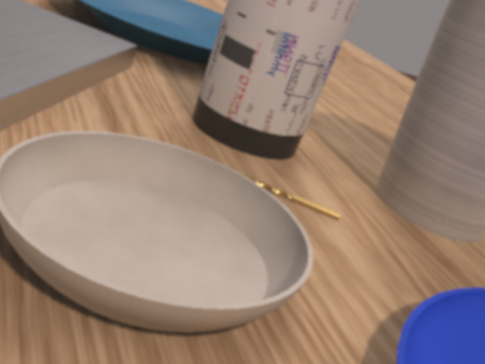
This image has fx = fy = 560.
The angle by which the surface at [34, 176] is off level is 54°.
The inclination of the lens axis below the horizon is 22°.
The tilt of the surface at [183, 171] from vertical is 29°.
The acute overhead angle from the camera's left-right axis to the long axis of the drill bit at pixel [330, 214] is 14°.
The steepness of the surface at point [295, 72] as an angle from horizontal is 90°.
